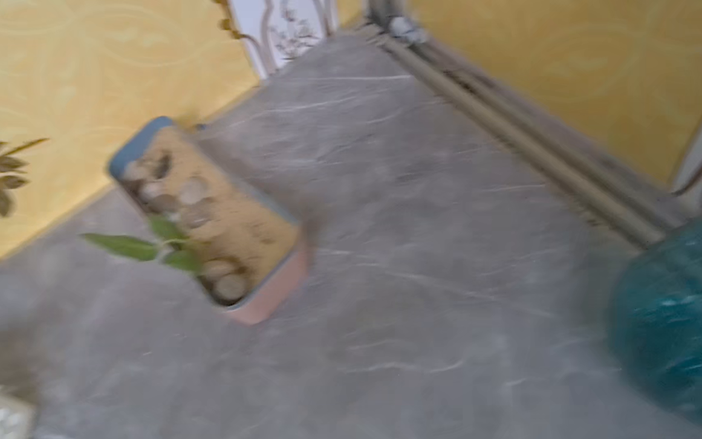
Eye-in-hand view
Estimate depth: pixel column 606, row 71. (in cm)
37.4 centimetres
Pixel column 129, row 292 vs pixel column 224, row 123: is the first one nearer the camera?
yes
What's the depth to pixel column 398, row 400, in cm?
28.9 centimetres
Give me the depth of pixel column 597, row 413. (in cm)
26.8 centimetres
In this picture, how far from the camera is pixel column 396, row 153, in cm?
41.5 centimetres
